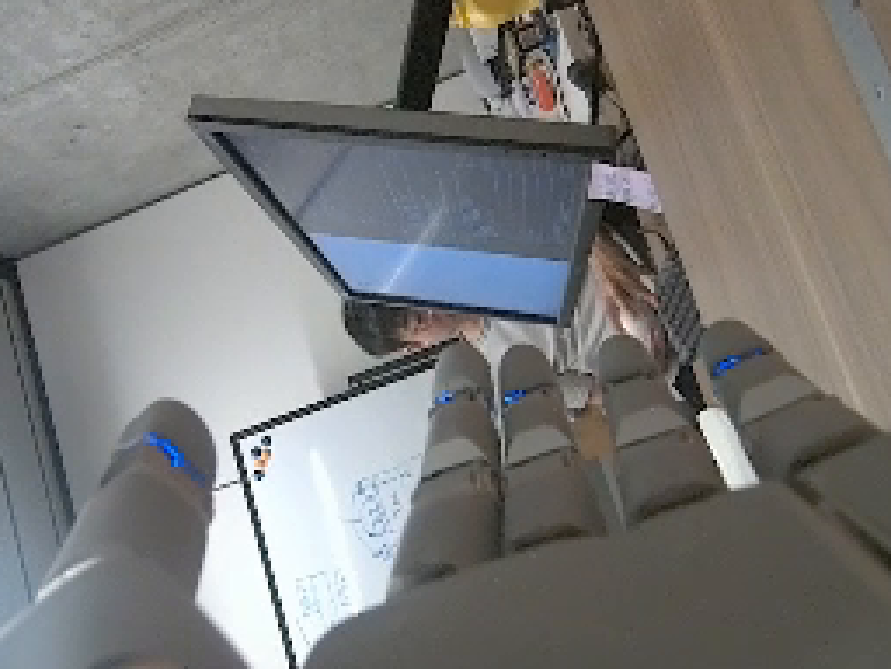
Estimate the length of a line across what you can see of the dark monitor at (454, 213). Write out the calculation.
Real span ≈ 35.9 cm
Edge pixels: (255, 196), (592, 226)
Apparent span = √((592 − 255)² + (226 − 196)²) = 338 px
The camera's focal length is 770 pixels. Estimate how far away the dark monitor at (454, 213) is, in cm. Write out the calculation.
Distance from the camera = focal length × real span / apparent span = 770 × 35.9 / 338 = 81.8 cm
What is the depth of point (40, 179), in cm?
219.5
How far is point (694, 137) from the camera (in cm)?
40.0
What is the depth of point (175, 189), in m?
2.56
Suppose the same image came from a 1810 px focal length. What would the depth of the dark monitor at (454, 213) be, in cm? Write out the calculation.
Distance from the camera = focal length × real span / apparent span = 1810 × 35.9 / 338 = 192.2 cm
